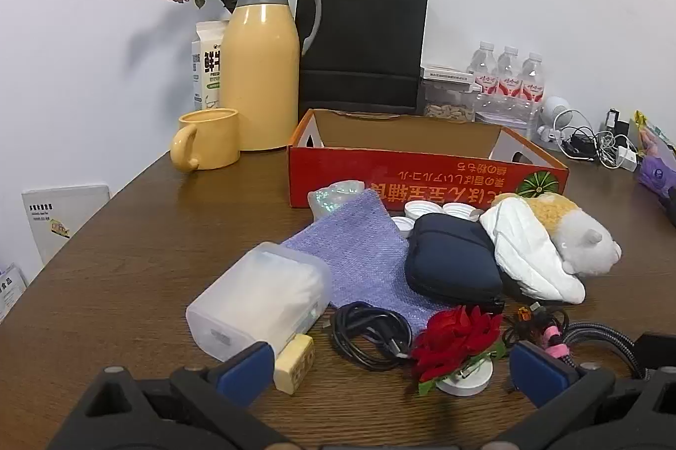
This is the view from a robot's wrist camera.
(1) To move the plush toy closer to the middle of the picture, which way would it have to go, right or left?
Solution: left
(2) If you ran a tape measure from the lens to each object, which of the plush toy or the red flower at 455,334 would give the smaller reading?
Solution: the red flower
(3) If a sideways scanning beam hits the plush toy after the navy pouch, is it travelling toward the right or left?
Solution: right
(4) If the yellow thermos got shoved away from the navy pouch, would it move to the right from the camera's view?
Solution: no
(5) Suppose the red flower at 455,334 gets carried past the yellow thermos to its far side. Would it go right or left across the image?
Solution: left
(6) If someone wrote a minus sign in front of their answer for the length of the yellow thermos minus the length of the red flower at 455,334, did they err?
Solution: yes
